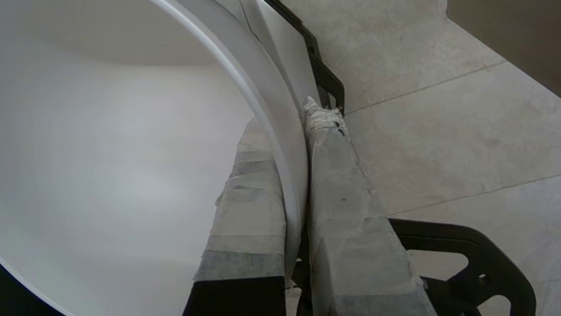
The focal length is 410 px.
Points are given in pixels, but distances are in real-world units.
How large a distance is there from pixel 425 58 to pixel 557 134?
38.2cm

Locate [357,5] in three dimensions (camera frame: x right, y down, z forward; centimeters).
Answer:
(18.6, -36.7, 97.6)

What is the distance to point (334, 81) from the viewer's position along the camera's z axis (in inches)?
33.85

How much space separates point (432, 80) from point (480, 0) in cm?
38.8

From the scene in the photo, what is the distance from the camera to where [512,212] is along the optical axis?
1.161 m

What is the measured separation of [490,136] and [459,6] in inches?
16.47

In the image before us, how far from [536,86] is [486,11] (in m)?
0.485

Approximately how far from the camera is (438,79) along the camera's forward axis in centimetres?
102.7

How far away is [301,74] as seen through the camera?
0.822 meters

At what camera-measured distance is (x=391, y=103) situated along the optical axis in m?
1.077

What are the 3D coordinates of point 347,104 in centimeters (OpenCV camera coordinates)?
(17.9, -14.3, 109.5)

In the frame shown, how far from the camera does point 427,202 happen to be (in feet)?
3.938

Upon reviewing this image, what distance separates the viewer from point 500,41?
22.35 inches

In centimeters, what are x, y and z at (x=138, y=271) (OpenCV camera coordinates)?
(-5.5, 4.4, 15.7)

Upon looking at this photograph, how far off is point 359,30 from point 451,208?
22.67 inches

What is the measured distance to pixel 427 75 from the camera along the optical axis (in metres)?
1.027

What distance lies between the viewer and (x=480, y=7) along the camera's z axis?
2.148ft

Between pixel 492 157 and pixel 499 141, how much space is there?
4.8 centimetres
